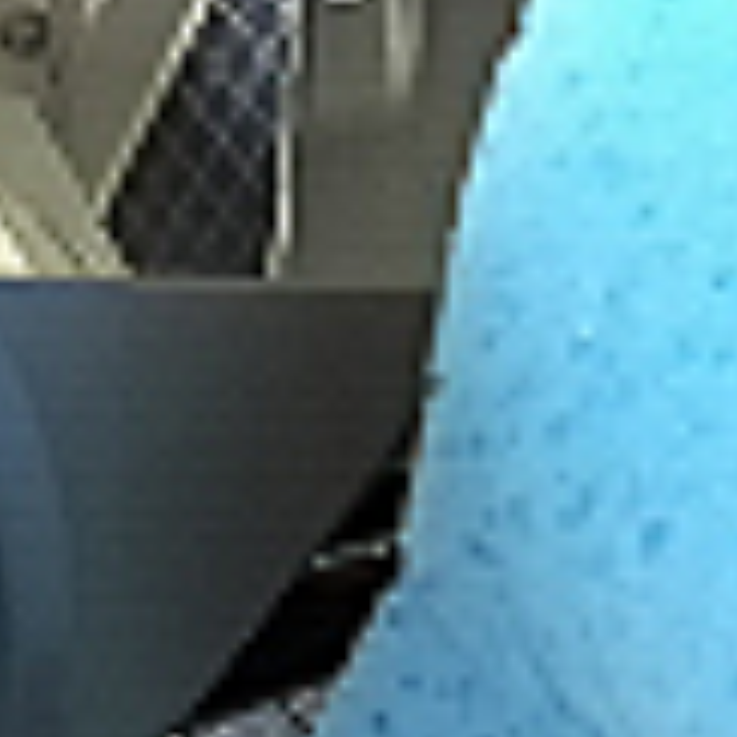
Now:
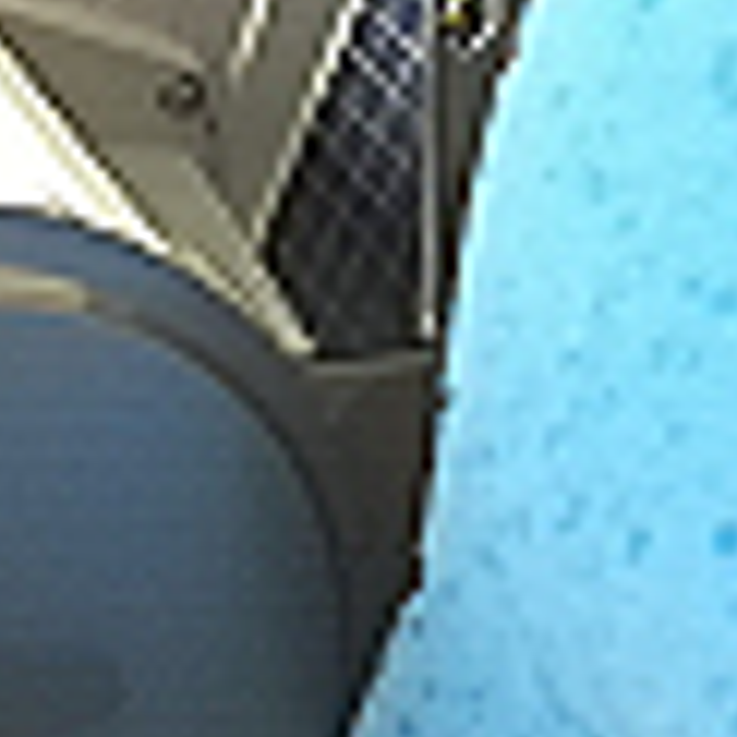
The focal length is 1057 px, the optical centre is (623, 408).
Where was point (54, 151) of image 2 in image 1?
out of view
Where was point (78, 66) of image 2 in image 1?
out of view
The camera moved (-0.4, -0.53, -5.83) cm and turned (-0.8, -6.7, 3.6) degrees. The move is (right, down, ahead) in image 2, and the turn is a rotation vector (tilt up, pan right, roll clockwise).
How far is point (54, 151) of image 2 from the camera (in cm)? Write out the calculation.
Same point in image 1: out of view, so can't triangulate
Estimated depth ≈ 80.2 cm
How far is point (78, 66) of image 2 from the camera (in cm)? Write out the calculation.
Same point in image 1: out of view, so can't triangulate
Estimated depth ≈ 96.9 cm
